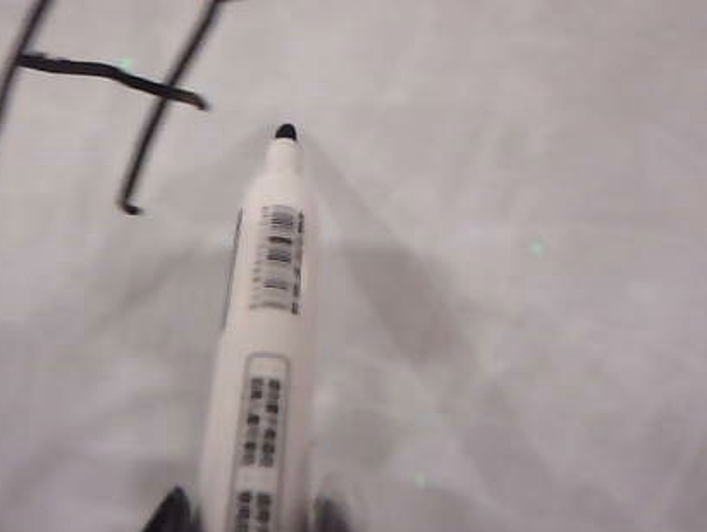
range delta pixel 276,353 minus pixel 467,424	-3.1 in
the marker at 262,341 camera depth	4.4 in
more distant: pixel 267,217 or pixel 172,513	Pixel 267,217
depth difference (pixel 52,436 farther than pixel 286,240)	3.1 in
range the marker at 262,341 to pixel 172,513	1.1 in
